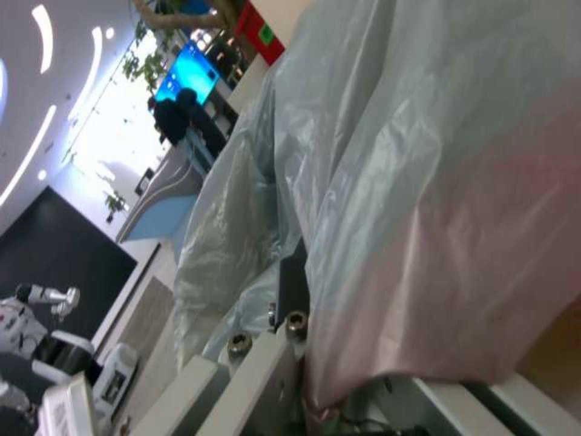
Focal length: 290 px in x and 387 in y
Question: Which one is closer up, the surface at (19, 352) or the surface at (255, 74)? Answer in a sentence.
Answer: Measured from the camera, the closer of the surface at (19, 352) and the surface at (255, 74) is the surface at (255, 74).

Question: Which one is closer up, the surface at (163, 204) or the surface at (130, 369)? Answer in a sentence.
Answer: Measured from the camera, the closer of the surface at (163, 204) and the surface at (130, 369) is the surface at (130, 369).

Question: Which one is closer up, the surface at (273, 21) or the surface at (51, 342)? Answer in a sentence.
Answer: Measured from the camera, the closer of the surface at (273, 21) and the surface at (51, 342) is the surface at (273, 21).

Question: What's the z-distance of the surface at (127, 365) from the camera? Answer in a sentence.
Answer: Seen from the camera, the surface at (127, 365) lies at a depth of 2.22 m.

